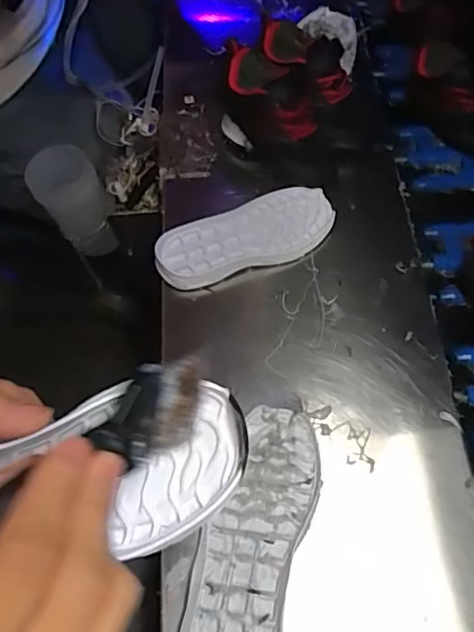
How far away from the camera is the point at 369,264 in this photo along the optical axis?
1.718 feet

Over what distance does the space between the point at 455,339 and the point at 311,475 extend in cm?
21.4

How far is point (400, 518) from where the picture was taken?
1.381 feet

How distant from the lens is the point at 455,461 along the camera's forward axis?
1.434ft

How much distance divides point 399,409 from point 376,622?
15.6 centimetres

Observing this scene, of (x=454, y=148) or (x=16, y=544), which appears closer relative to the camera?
(x=16, y=544)

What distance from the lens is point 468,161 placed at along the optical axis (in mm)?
612

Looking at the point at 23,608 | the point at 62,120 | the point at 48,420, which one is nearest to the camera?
the point at 23,608

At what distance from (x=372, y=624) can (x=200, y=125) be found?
49.5 cm

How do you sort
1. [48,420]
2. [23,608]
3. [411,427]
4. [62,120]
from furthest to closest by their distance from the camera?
[62,120] > [411,427] > [48,420] > [23,608]

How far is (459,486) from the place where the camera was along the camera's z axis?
0.427 metres

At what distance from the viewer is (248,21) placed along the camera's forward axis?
2.287 feet

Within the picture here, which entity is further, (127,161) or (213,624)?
(127,161)

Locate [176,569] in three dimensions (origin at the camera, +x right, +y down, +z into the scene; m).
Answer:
(-0.041, 0.182, 0.418)

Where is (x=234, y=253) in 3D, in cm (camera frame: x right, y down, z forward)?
(0.0, -6.1, 52.4)

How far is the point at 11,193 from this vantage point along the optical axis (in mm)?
808

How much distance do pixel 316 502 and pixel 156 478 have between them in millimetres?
216

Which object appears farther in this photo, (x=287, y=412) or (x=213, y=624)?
(x=287, y=412)

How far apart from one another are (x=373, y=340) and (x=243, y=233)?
0.521 feet

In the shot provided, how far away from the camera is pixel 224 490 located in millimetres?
235

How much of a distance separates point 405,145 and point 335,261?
208 mm

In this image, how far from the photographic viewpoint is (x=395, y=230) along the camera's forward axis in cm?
54.3

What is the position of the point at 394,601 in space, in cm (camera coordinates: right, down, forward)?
(11.5, 20.3, 40.2)
